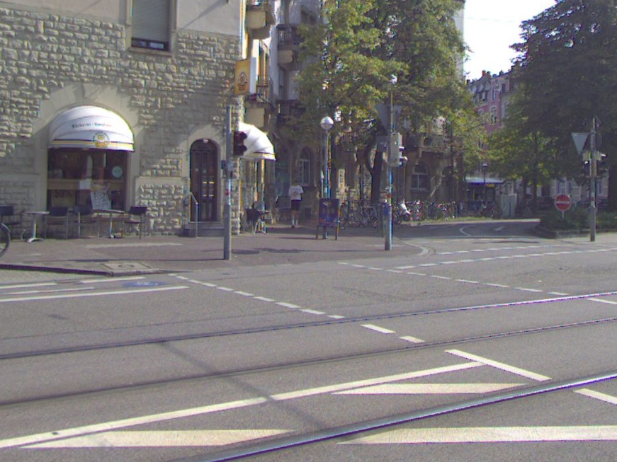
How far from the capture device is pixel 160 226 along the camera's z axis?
20.1 m

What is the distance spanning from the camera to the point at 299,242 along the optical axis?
61.5 feet

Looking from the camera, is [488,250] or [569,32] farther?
[569,32]

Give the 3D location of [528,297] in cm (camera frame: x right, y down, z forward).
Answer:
(300, 86, 967)

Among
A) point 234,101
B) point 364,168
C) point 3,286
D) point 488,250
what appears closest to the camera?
point 3,286

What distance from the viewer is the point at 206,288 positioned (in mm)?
10582

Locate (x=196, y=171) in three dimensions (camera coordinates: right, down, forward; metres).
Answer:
(-3.39, -1.74, 20.99)

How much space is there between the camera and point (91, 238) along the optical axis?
56.8 ft

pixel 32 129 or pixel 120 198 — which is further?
pixel 120 198

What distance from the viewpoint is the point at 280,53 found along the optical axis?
3240 cm

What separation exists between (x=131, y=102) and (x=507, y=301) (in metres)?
13.5

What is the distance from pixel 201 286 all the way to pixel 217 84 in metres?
11.2

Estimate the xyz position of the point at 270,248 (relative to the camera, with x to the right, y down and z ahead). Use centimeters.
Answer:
(-92, 40, 1673)

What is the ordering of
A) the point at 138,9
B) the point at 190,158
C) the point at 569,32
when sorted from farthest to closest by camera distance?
1. the point at 569,32
2. the point at 190,158
3. the point at 138,9

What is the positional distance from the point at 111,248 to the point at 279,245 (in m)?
4.15

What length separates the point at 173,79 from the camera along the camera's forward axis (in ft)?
65.7

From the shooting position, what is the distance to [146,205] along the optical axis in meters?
19.8

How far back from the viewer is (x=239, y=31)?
24.4 metres

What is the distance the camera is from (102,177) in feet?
64.0

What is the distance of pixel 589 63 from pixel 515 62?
5.76m

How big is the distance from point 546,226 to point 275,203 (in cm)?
1236

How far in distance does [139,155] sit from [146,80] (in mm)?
2070

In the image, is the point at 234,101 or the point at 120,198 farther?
the point at 234,101
